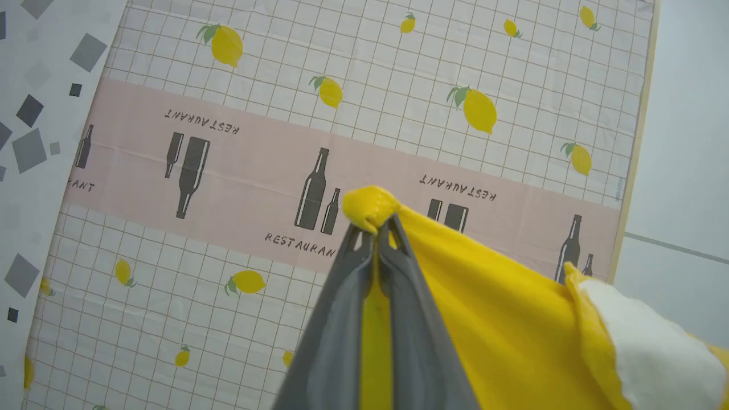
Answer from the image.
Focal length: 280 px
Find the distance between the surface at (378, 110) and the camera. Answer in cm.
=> Approx. 66.2 centimeters
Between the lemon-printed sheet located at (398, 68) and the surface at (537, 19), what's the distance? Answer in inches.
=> Approx. 15.3 inches
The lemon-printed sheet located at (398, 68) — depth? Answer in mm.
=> Approx. 671 millimeters
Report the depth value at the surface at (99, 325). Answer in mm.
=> Approx. 614 millimeters
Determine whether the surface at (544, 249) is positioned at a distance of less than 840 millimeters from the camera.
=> Yes
